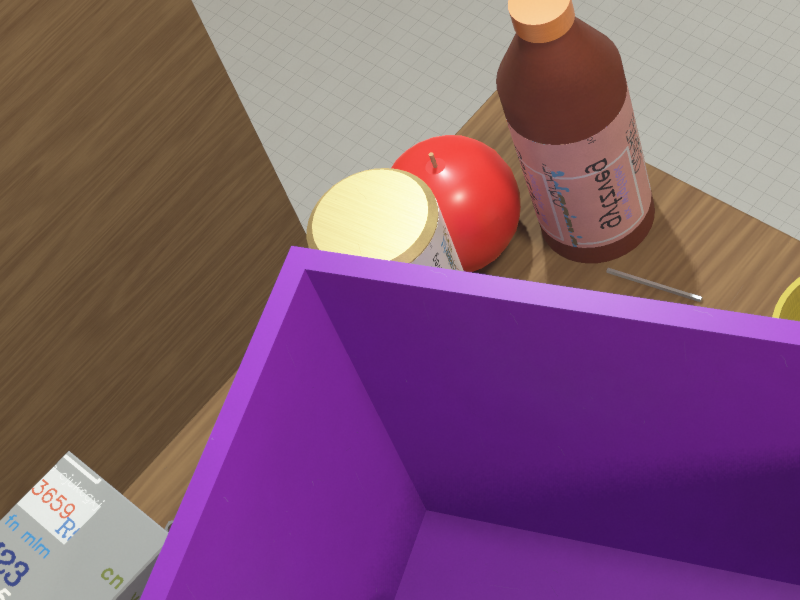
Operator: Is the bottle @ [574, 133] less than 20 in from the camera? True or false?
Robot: False
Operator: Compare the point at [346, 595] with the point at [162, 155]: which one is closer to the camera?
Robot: I'd say the point at [346, 595].
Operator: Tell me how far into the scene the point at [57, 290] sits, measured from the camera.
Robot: 55.2 in.
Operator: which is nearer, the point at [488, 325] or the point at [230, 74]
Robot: Looks like the point at [488, 325].
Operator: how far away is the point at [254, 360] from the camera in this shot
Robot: 29.8 in from the camera.
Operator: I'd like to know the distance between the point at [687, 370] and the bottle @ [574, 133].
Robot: Close to 8.3 in.
